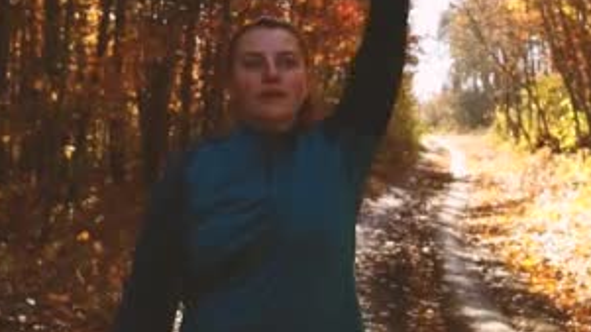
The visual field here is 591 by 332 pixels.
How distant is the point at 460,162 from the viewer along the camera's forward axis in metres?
53.4

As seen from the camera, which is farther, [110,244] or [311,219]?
[110,244]

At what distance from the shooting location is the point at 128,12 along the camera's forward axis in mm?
21529

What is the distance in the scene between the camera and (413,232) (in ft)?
74.8

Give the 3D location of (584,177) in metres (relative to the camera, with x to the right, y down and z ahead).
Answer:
(8.27, 0.34, 30.27)

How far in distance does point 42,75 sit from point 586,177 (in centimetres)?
1739

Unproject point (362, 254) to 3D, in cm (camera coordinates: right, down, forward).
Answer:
(119, 158, 1877)

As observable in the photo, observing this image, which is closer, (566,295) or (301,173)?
(301,173)

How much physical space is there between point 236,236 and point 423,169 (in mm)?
41065

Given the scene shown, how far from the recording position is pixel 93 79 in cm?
1738

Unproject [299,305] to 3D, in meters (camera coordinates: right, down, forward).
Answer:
(0.01, 0.32, 2.43)

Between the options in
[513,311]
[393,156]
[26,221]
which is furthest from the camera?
[393,156]

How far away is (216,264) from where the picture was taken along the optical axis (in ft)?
8.02

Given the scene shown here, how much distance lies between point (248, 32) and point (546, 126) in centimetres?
4385

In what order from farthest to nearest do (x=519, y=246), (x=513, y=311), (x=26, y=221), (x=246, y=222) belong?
(x=519, y=246) → (x=26, y=221) → (x=513, y=311) → (x=246, y=222)

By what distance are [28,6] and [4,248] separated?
638 cm

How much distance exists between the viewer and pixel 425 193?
33179 mm

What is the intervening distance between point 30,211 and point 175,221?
15.9 m

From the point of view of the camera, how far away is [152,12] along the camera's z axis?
19.1 m

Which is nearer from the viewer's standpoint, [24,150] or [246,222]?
[246,222]

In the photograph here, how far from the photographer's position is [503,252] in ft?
67.8

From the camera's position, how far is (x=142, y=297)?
2571 millimetres

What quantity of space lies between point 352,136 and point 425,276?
1462 cm
